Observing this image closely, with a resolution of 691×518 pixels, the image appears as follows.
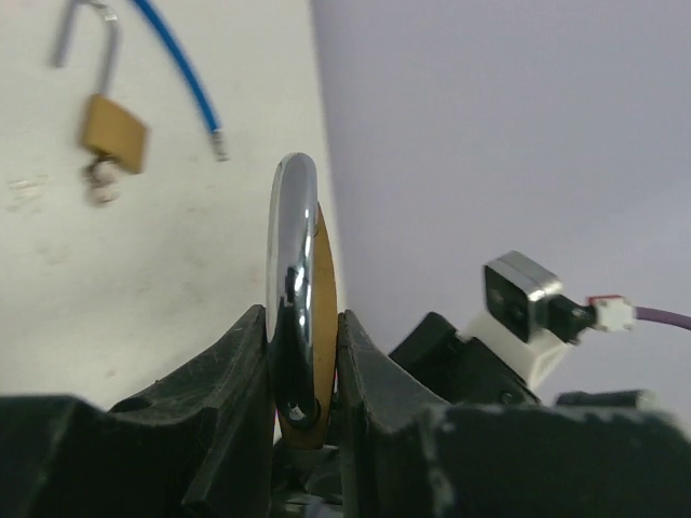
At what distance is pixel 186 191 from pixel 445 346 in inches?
12.25

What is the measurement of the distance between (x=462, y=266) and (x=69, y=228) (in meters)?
0.608

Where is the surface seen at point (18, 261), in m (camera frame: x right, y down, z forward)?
(-0.230, 0.002, 0.315)

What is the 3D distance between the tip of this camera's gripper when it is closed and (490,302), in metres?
0.175

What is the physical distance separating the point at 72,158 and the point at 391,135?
1.769 ft

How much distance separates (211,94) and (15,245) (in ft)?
0.906

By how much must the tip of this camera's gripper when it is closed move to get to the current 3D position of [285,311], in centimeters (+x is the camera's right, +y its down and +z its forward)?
(-0.1, -0.7, -4.4)

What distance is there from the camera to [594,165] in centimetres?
69.4

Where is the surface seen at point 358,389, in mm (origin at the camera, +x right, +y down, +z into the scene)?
(2, 23, 83)

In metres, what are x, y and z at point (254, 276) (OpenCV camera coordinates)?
(-0.114, 0.022, 0.577)

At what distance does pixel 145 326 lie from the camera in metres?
0.416

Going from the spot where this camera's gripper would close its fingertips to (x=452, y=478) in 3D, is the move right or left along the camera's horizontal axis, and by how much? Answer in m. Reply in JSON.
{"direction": "right", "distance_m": 0.020}

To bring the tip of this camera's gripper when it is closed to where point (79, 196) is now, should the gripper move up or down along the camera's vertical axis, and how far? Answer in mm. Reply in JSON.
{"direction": "up", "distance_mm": 68}

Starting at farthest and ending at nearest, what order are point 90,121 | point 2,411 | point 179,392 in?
point 90,121
point 179,392
point 2,411

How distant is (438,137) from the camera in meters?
0.766

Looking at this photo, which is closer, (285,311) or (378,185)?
(285,311)

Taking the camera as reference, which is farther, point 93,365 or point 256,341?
point 93,365

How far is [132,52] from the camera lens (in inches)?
16.24

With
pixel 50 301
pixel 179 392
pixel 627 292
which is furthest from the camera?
pixel 627 292

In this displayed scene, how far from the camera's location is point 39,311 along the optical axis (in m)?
0.326

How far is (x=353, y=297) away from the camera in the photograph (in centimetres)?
88.4

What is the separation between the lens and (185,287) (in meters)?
0.467

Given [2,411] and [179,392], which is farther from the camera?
[179,392]

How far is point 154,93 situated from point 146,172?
0.258ft

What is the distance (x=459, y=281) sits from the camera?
2.640ft

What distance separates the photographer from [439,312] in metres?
0.831

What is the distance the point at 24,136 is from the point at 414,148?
0.583 metres
